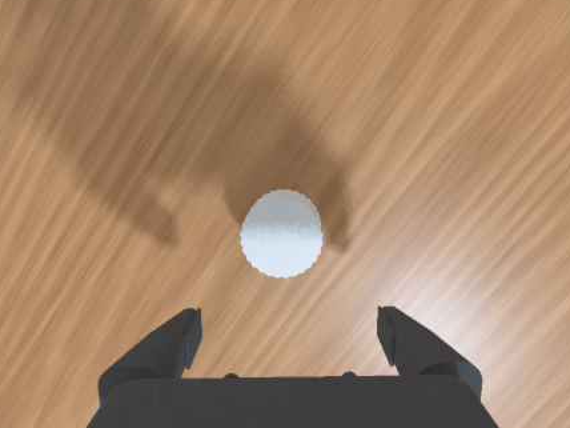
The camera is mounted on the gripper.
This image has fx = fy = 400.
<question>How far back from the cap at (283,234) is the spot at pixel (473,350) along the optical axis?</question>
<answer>About 35 millimetres</answer>
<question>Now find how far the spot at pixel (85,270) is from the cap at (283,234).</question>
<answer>About 112 millimetres</answer>
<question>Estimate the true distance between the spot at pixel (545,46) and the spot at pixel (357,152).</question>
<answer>About 94 millimetres</answer>
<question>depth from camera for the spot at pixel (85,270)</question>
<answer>About 213 millimetres</answer>
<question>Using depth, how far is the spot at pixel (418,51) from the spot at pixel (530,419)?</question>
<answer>About 205 millimetres</answer>
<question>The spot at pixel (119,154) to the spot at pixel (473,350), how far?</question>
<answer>About 209 millimetres</answer>
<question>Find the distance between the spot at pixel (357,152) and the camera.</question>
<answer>About 192 millimetres</answer>
